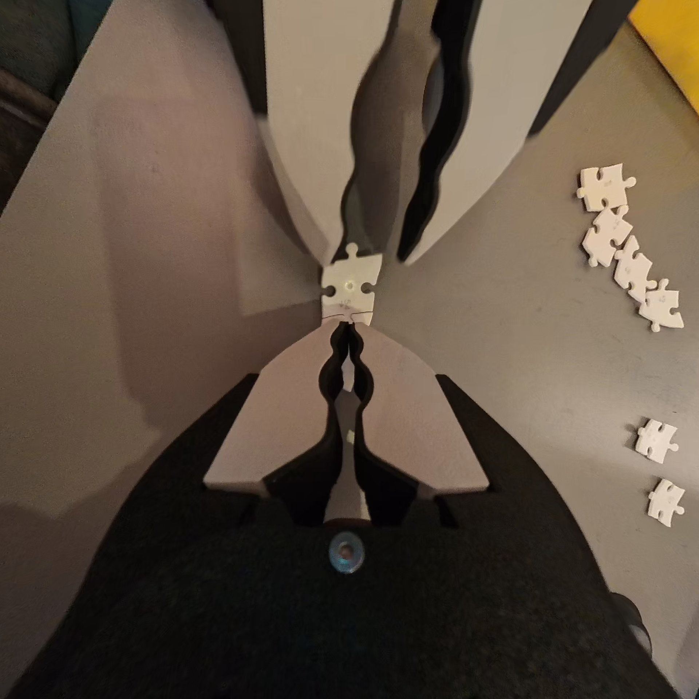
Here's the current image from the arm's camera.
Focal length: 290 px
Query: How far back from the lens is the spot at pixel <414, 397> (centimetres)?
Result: 8.6
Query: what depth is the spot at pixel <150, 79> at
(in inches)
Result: 4.6
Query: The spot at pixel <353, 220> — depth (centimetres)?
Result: 14.3
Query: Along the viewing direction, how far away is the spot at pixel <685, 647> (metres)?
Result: 0.239
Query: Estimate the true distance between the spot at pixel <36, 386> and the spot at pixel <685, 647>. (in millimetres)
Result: 475
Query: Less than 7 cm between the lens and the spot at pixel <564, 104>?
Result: No
